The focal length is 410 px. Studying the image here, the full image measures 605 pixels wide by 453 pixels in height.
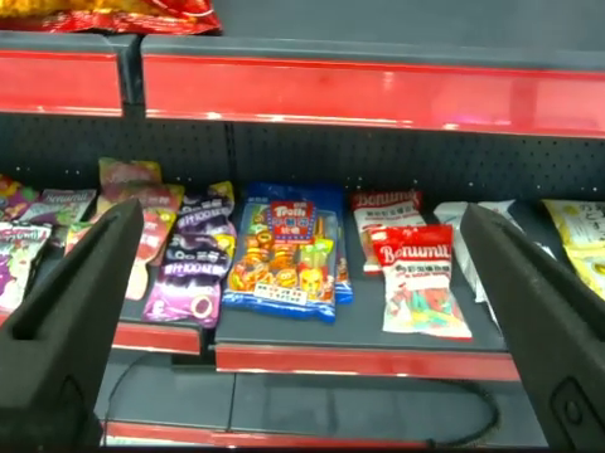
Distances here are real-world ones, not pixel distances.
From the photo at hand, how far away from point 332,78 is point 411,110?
0.178ft

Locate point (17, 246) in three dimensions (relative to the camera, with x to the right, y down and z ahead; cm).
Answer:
(-41.5, 2.9, 58.3)

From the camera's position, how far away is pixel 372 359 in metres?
0.554

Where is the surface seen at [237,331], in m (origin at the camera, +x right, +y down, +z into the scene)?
(-0.087, 0.143, 0.555)

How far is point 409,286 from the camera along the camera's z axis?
585mm

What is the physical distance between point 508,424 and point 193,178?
77.7 cm

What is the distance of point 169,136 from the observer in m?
0.641

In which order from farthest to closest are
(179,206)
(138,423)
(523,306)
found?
(138,423)
(179,206)
(523,306)

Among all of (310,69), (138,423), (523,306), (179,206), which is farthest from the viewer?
(138,423)

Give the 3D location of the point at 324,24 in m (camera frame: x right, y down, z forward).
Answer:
(0.015, -0.138, 0.292)

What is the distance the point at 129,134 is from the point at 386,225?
0.422m

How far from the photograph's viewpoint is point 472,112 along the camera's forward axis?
273 millimetres

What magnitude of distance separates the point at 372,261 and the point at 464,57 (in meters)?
0.389

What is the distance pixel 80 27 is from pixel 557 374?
1.020 feet

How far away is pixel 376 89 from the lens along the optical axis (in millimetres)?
267

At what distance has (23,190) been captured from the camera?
672mm

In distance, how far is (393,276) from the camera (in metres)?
0.591

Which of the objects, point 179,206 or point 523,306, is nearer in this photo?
point 523,306

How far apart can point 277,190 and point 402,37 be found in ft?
1.317

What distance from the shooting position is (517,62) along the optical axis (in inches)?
10.42

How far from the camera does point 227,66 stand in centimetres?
26.1

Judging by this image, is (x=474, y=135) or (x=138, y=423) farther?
(x=138, y=423)

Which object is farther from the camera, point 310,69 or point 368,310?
point 368,310
